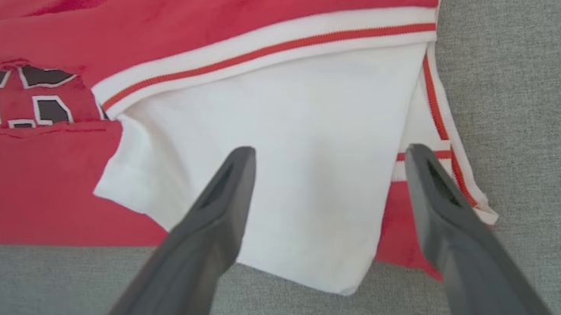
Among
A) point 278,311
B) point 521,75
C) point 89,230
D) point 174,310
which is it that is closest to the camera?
point 174,310

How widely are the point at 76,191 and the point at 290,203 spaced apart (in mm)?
120

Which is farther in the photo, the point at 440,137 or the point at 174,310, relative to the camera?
the point at 440,137

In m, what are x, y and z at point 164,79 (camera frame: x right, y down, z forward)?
(-0.054, -0.037, 0.189)

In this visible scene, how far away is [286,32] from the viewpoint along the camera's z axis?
17.2cm

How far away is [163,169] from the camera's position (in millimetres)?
185

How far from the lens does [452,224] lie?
0.077 m

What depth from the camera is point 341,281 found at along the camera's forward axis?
0.168 m

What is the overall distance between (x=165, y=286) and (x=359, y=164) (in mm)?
114

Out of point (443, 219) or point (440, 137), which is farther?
point (440, 137)

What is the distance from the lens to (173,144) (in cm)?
19.2

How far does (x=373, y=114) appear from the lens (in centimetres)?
16.8

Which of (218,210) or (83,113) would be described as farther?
(83,113)

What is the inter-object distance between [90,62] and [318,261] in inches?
5.95

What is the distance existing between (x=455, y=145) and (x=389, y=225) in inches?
1.82

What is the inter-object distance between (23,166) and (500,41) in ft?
0.849

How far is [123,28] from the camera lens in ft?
0.661

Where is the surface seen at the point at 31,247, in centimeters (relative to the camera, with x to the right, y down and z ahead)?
(-14.5, 5.3, 24.7)

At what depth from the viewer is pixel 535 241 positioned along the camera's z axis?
14.8cm

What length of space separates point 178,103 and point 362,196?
0.325 feet

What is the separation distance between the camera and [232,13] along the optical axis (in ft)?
0.593

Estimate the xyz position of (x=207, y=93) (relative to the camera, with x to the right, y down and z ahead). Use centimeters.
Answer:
(-3.4, -3.1, 19.0)

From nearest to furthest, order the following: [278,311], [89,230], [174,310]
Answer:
1. [174,310]
2. [278,311]
3. [89,230]
